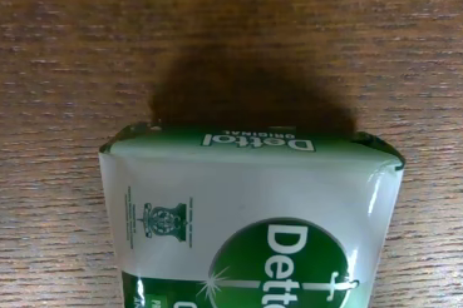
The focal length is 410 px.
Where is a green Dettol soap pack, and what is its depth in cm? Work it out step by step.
Pixel: (249, 294)
Opposite edges: (122, 278), (374, 278)
Span in the image = 374 - 122 = 252 px
True span ≈ 5.1 cm
Depth = focal length × true span / span in the image = 410 × 5.1 / 252 = 8.3 cm
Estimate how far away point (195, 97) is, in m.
0.09
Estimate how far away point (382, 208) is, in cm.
7.7
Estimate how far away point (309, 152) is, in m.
0.07
